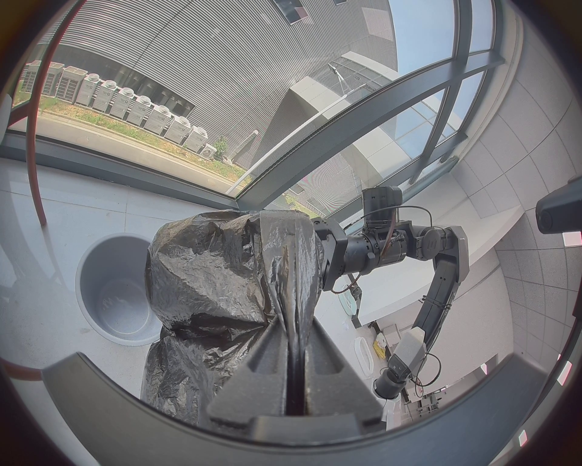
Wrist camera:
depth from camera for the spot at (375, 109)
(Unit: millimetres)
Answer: Maybe 654 millimetres.
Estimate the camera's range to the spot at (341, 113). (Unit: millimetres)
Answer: Depth: 732 millimetres.
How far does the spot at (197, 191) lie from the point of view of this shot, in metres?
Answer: 0.753 metres or so.
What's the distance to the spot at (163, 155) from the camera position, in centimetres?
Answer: Depth: 54.0 centimetres.
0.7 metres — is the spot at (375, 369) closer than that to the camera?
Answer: No.
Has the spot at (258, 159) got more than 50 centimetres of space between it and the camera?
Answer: Yes.
